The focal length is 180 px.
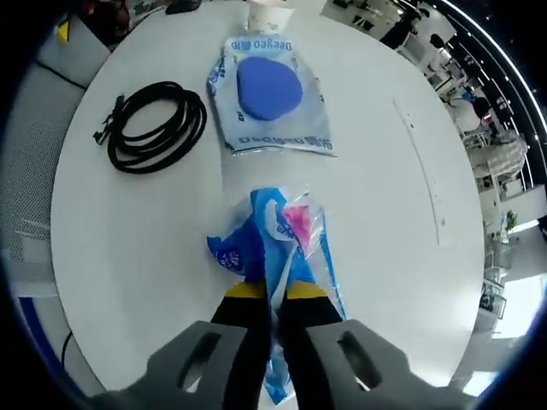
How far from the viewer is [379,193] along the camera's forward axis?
191 millimetres

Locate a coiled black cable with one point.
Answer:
(155,126)

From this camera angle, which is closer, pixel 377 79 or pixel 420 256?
pixel 420 256

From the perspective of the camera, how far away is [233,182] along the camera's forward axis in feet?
0.494

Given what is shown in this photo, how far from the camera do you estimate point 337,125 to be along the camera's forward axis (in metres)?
0.200

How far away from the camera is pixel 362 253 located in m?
0.166

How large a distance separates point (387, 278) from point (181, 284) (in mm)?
211

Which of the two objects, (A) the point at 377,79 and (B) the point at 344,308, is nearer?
(B) the point at 344,308

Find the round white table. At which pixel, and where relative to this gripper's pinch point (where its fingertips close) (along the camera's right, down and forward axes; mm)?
[402,222], offset (151, -28, 65)

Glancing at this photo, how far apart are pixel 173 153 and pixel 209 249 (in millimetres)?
89

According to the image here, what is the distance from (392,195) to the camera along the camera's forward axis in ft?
0.649

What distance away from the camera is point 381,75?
0.298 metres

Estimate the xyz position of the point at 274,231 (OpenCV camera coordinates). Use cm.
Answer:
(-0.1, 1.4, 8.8)

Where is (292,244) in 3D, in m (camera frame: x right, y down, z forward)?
(0.008, 0.021, 0.085)

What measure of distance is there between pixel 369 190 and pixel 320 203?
2.79 inches

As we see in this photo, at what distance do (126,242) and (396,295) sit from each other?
29.4cm

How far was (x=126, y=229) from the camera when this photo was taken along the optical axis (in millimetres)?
115

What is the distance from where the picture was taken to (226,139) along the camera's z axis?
0.144 meters

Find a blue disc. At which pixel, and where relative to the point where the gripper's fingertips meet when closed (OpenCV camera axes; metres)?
(267, 90), offset (-0.020, -0.177, 0.043)

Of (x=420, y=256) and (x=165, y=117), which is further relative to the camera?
(x=420, y=256)
